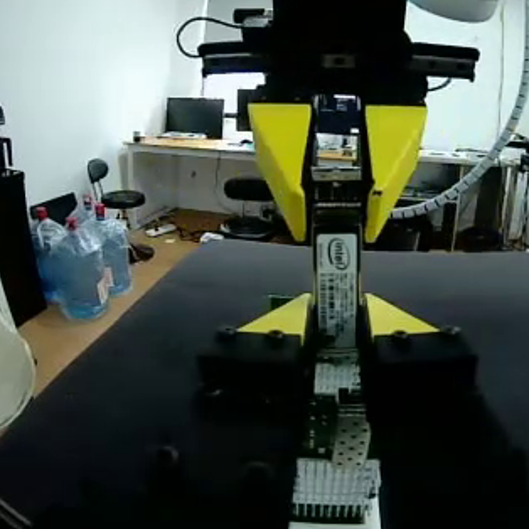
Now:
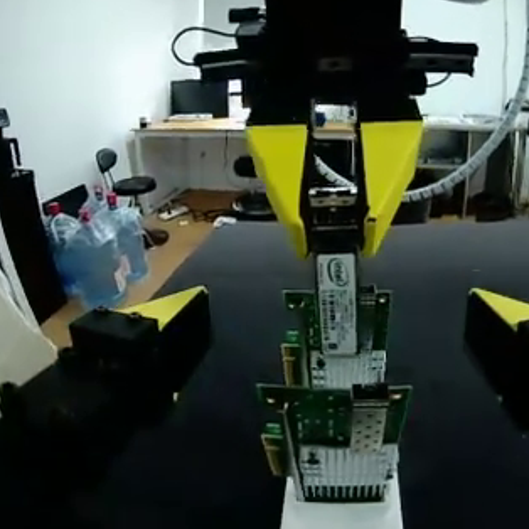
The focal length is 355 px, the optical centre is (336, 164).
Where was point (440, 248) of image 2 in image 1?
[428, 275]
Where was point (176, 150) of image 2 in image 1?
[167, 167]
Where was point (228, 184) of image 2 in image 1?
[217, 206]
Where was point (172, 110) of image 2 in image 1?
[166, 127]
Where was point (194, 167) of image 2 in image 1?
[184, 186]
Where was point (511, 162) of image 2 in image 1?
[501, 198]
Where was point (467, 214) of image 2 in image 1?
[455, 249]
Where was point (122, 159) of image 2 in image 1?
[113, 171]
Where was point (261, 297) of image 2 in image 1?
[245, 312]
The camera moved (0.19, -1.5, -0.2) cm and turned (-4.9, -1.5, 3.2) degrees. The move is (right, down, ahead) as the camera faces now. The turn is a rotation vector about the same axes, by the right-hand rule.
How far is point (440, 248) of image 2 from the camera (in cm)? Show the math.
Same point in image 1: (428, 275)
Lens distortion: too large to triangulate
Estimated depth: about 56.7 cm
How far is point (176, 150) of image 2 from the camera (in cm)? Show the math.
Same point in image 1: (167, 167)
Lens distortion: too large to triangulate
Estimated depth: about 312.0 cm
